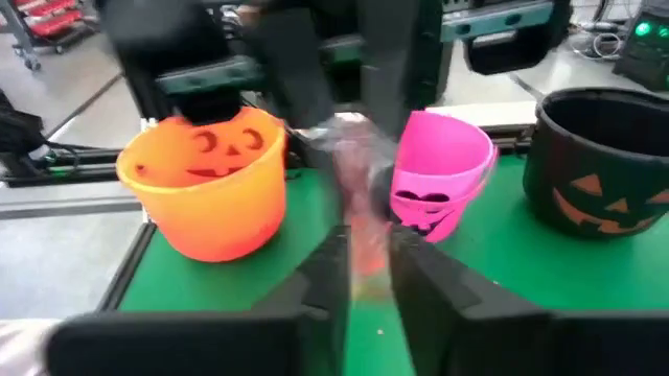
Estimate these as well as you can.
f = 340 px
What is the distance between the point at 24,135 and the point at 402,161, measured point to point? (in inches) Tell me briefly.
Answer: The point at 24,135 and the point at 402,161 sit about 22.8 inches from each other.
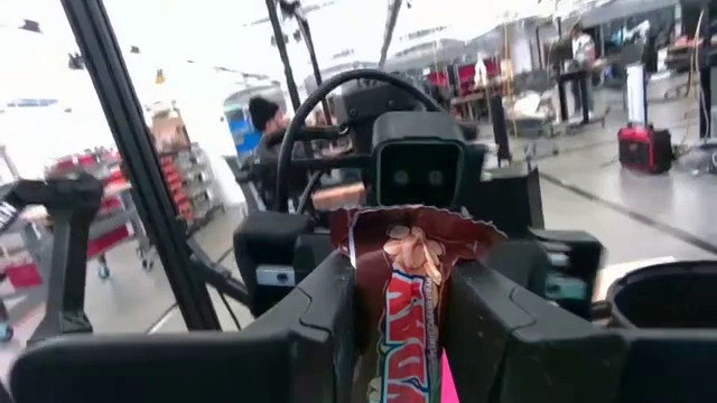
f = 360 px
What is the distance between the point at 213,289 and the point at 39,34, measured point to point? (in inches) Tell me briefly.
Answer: The point at 213,289 and the point at 39,34 sit about 206.3 inches from each other.
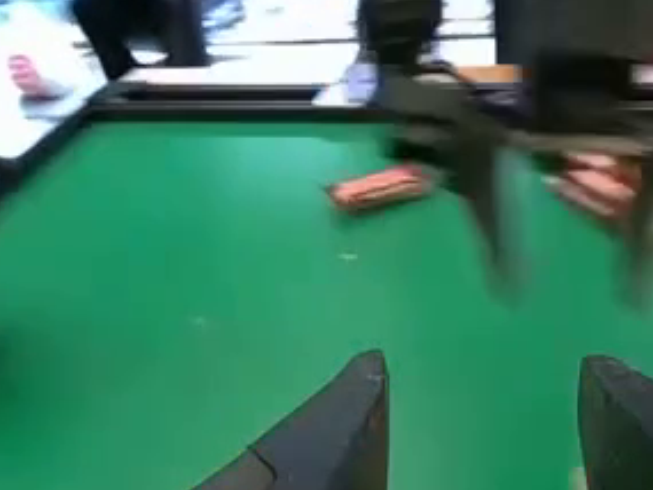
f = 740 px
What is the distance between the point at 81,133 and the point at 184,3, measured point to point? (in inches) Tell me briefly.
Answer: The point at 81,133 and the point at 184,3 sit about 61.6 inches from each other.
